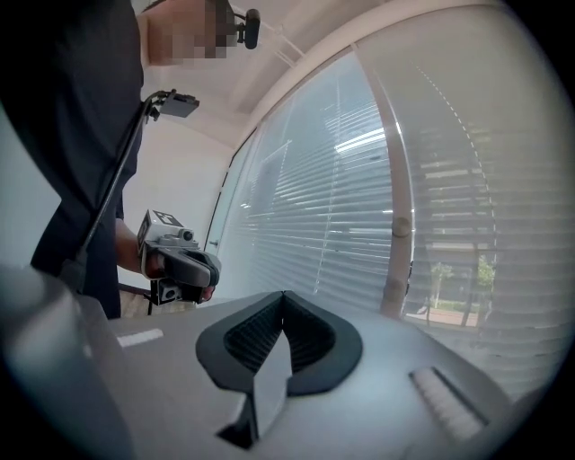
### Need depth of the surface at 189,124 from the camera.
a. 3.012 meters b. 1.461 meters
b

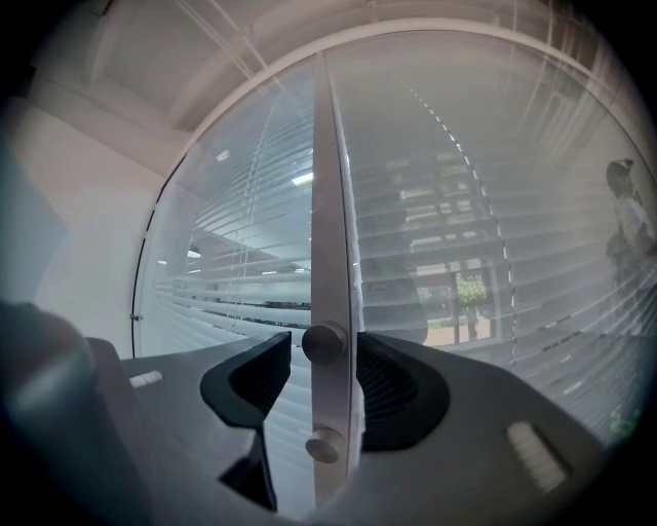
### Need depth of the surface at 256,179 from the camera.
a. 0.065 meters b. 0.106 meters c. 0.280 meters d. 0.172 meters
c

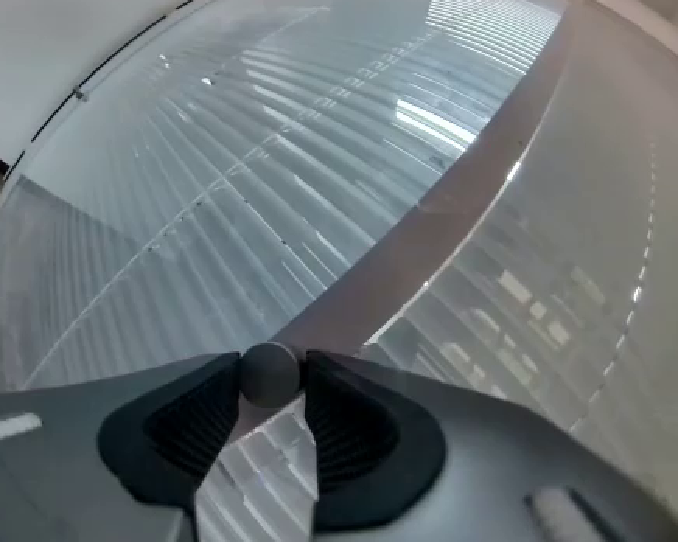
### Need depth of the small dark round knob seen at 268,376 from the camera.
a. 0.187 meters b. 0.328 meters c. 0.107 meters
c

